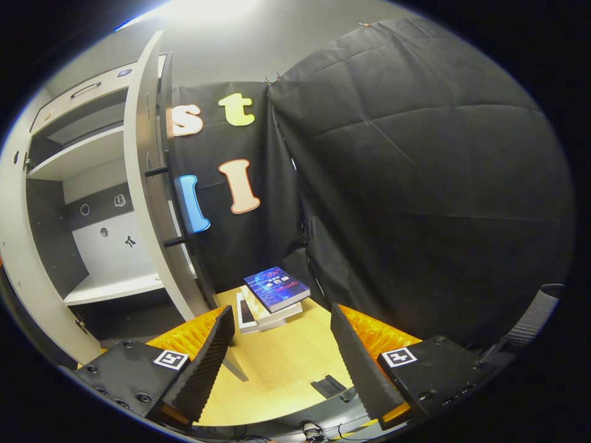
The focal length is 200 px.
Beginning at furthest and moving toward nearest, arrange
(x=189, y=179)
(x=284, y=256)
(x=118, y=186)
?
(x=284, y=256)
(x=189, y=179)
(x=118, y=186)

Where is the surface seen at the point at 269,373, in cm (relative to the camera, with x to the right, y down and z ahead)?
(-6.4, 50.8, 41.1)

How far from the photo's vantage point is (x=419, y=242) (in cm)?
60.4

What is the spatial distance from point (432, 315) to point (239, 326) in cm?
78.8

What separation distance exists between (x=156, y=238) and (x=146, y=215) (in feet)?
0.10

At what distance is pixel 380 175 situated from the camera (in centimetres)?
65.0

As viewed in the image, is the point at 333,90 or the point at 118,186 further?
the point at 333,90

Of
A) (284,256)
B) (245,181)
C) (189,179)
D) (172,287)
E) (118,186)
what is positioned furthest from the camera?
(284,256)

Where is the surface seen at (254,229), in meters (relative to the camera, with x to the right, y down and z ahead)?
(-0.226, 0.052, 1.067)

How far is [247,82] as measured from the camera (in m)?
0.95

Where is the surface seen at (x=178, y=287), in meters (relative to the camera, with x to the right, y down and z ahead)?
(-0.137, 0.088, 0.189)

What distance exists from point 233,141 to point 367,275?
1.06 metres

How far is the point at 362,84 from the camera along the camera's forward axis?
54.2 centimetres

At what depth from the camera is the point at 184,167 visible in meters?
0.80

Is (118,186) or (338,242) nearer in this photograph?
(118,186)

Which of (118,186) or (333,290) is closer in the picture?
(118,186)

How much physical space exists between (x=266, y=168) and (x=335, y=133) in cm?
49.0

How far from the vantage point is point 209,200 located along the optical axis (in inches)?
34.79

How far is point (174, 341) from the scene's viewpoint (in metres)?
0.07

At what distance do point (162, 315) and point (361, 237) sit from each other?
0.94m

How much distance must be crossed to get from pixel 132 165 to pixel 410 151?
0.69 m

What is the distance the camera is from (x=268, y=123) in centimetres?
106.7

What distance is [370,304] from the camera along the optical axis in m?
0.92
